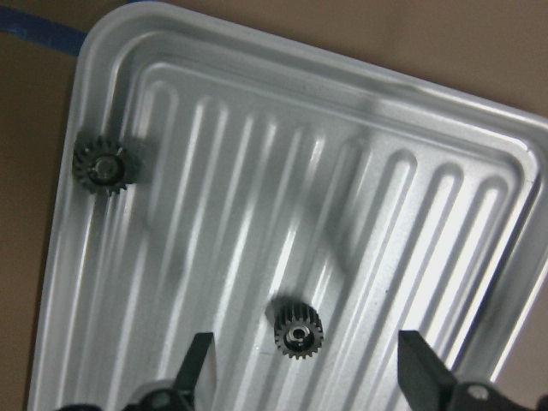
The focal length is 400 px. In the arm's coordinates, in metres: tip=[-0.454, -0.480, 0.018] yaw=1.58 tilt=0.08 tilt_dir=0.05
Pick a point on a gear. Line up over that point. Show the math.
Gear: pixel (297, 325)
Going straight down, the gripper lands at: (302, 331)
Error right in the picture ≈ -0.003 m
Error up in the picture ≈ 0.003 m
Picture right, in the arm's axes = (cos(yaw), sin(yaw)) = (cos(1.58), sin(1.58)) = (-0.009, 1.000)
Picture up, in the arm's axes = (-sin(yaw), cos(yaw)) = (-1.000, -0.009)
Move = error right × picture right + error up × picture up = -0.003 × (-0.009, 1.000) + 0.003 × (-1.000, -0.009) = (-0.003, -0.003) m
New position = tip + move = (-0.454, -0.480) + (-0.003, -0.003) = (-0.457, -0.483) m
Length of the move = √((-0.003)² + (-0.003)²) = 0.004 m
Lined up already (within 0.02 m)? 0.004 < 0.02, so yes
